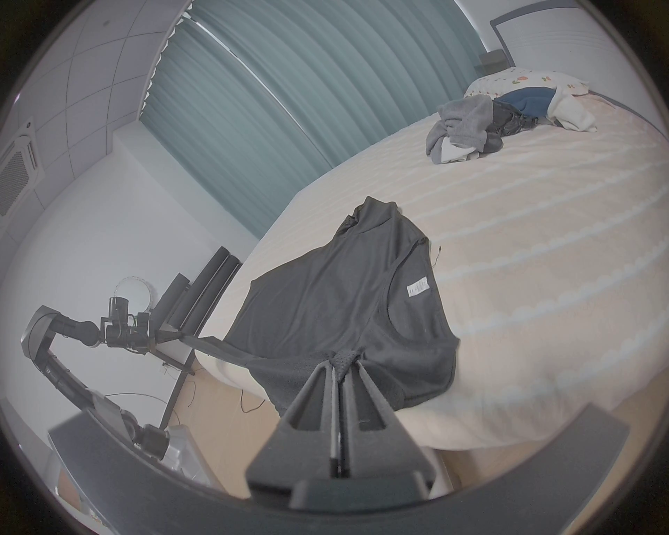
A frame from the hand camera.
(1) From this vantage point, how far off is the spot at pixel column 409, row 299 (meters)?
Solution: 0.24 m from the camera.
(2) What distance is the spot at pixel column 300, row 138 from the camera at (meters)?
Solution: Maybe 1.47 m.
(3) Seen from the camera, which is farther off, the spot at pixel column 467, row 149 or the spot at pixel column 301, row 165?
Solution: The spot at pixel column 301, row 165 sits farther back.
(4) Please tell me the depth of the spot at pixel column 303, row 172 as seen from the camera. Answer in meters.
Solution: 1.74 m from the camera.
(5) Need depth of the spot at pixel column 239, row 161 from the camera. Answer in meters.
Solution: Looks like 1.72 m.
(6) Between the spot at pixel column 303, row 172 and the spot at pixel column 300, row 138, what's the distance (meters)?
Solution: approx 0.35 m
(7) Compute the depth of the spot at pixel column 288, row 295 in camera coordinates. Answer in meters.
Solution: Depth: 0.45 m.
